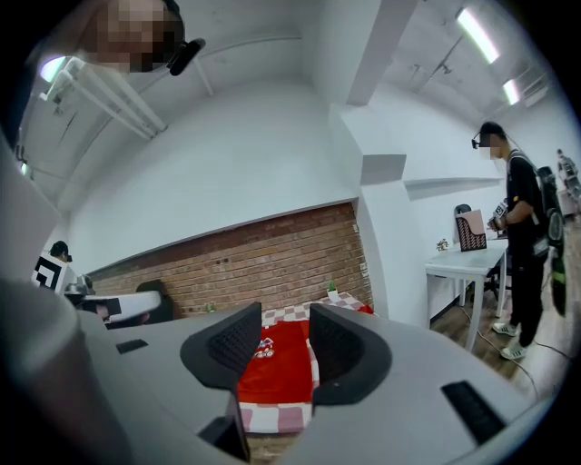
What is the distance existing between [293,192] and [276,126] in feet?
2.07

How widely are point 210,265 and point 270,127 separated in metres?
1.24

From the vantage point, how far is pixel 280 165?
0.93 metres

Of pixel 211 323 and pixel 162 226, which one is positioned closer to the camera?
pixel 211 323

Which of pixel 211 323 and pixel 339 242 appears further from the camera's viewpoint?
pixel 339 242

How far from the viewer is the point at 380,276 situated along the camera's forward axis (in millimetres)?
826

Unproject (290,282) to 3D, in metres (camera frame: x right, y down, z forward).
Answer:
(0.036, 0.338, 0.988)

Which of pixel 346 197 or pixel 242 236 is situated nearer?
pixel 346 197

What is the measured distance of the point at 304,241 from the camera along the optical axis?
1.01 m

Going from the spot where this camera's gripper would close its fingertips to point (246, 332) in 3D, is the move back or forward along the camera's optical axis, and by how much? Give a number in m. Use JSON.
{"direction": "back", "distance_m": 0.023}

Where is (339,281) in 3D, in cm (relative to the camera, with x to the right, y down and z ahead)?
(41.2, 34.2, 98.1)

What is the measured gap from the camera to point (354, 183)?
888 mm

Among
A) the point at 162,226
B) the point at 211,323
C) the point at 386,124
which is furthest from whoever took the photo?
the point at 162,226

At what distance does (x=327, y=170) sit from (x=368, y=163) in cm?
29.1

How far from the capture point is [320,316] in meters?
0.09

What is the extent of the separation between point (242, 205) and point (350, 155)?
2.709 ft

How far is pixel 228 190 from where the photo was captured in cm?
91.2

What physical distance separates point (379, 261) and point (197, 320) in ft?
3.36

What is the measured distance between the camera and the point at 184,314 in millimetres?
966

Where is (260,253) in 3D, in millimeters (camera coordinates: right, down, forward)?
(-195, 124, 1011)

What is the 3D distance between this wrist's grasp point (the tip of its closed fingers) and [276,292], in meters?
0.95

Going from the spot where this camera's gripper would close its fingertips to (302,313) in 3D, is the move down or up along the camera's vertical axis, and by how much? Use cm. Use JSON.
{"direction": "down", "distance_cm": 43.2}

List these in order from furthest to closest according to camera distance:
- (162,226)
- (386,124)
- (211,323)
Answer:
(162,226) > (386,124) > (211,323)

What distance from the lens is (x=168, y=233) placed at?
35.01 inches

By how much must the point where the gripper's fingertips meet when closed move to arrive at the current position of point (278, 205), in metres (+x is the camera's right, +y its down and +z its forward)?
(-0.046, -0.265, 0.793)

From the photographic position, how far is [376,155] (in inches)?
27.73

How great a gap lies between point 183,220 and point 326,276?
1.16 metres
